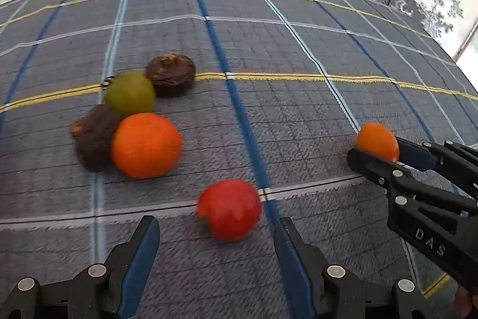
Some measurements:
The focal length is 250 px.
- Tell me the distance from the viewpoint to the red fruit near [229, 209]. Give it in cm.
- ~11.9cm
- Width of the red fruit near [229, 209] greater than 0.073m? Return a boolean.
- False
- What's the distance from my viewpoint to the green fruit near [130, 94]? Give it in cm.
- ~14.9cm
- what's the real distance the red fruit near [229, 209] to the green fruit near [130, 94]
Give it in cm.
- ~9.3cm
